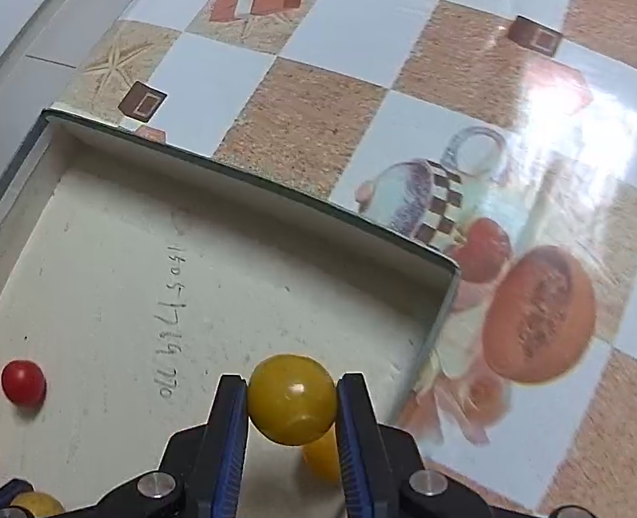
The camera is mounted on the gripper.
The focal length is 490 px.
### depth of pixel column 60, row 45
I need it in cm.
119.0 centimeters

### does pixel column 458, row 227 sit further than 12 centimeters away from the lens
Yes

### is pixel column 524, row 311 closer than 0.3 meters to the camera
Yes

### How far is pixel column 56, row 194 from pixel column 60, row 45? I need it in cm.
127.2 centimeters

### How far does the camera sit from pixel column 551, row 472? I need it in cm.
15.0 centimeters

